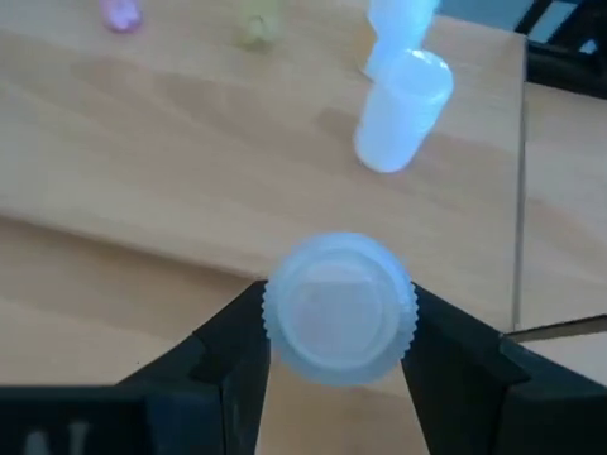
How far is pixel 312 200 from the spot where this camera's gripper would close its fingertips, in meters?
0.109

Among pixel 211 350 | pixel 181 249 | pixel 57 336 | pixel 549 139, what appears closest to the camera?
pixel 211 350

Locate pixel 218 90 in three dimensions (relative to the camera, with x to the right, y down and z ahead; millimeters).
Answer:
(-49, -79, 233)

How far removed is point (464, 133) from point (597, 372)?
0.526 ft

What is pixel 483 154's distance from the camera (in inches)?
8.92

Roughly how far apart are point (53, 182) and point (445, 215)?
0.673ft

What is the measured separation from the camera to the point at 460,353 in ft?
0.240

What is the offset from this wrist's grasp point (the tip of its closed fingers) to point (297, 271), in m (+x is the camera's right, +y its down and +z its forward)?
(-0.011, -0.008, -0.024)

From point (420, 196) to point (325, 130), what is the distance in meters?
0.063

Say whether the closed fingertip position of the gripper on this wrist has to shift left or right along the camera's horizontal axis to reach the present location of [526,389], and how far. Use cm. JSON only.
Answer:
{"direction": "right", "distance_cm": 2.1}

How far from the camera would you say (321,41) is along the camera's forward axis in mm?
246

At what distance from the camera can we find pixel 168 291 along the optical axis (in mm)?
240

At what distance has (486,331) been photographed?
0.240ft

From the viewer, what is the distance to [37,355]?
8.84 inches

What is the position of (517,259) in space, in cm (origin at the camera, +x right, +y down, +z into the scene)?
(10.9, 1.6, 20.8)

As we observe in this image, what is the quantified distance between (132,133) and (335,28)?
0.137 meters

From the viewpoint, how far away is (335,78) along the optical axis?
238 mm

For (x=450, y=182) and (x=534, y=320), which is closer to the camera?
(x=450, y=182)

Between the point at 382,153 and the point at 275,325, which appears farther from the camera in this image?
the point at 382,153

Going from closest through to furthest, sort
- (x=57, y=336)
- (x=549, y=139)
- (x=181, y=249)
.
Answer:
(x=181, y=249) → (x=57, y=336) → (x=549, y=139)

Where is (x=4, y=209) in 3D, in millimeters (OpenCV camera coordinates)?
(-152, -9, 205)

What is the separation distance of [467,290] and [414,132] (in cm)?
8.2

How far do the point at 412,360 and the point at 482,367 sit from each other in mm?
32

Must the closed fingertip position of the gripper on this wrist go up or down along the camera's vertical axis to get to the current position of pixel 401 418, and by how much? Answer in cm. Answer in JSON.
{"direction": "down", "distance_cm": 8.8}

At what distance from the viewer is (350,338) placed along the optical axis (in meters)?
0.083

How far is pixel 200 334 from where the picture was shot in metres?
0.072

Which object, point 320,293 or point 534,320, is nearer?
point 320,293
